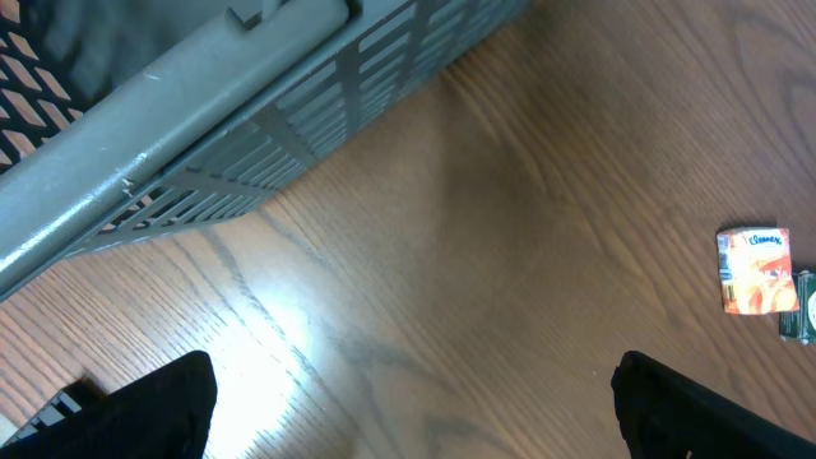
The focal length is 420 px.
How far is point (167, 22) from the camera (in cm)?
32.9
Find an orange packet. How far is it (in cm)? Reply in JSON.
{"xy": [755, 247], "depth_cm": 35.5}
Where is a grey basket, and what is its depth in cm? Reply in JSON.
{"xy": [157, 170], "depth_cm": 11.7}
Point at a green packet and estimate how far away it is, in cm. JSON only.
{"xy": [797, 323], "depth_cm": 37.0}
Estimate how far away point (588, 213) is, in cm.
37.2
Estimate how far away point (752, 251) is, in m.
0.355
